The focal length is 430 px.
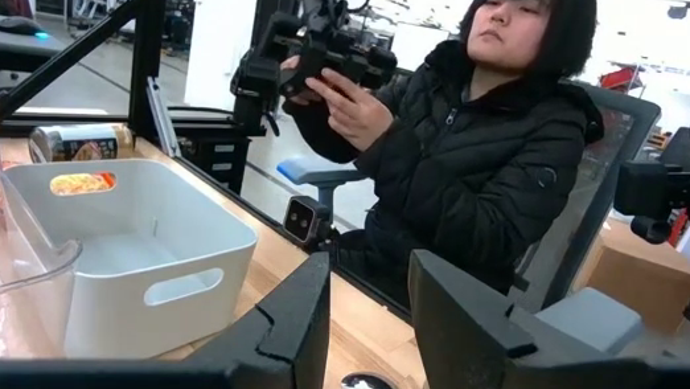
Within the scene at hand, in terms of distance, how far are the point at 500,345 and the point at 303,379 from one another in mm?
30

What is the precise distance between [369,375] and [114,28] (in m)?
0.649

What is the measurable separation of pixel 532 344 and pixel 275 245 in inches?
18.17

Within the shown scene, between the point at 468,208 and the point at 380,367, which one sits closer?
the point at 380,367

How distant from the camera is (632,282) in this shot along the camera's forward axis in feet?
6.377

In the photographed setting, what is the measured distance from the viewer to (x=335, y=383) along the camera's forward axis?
33.1 centimetres

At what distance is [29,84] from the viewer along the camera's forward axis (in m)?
0.616

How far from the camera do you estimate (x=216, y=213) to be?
1.249 ft

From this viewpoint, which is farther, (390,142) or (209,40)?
(209,40)

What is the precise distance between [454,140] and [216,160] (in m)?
0.481

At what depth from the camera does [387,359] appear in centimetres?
37.3

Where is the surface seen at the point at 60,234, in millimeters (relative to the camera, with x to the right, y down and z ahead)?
(-269, 38, 393)

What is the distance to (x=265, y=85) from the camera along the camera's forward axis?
868 millimetres

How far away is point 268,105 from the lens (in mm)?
903

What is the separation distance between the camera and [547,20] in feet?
1.848

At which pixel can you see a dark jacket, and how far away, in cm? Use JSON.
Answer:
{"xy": [473, 150], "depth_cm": 59.9}

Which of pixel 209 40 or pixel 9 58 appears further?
pixel 209 40

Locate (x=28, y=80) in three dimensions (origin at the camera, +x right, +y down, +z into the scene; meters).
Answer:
(-0.471, -0.170, 0.616)
